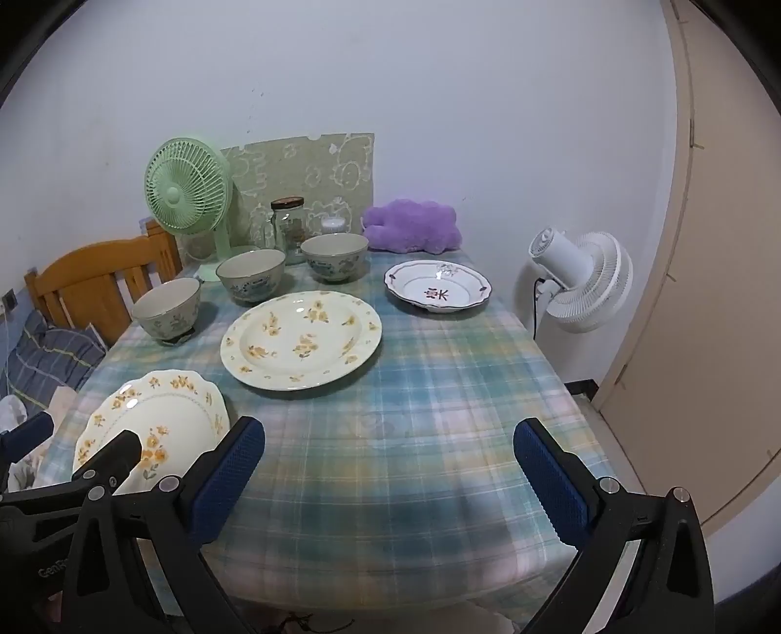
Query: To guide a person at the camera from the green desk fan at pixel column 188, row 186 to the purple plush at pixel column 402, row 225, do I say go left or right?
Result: right
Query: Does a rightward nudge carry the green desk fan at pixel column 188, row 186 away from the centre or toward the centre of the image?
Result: toward the centre
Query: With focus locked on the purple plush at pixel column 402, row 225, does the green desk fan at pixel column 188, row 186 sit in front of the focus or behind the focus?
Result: in front of the focus
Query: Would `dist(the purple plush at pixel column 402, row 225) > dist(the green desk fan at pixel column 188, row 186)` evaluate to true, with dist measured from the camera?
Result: yes
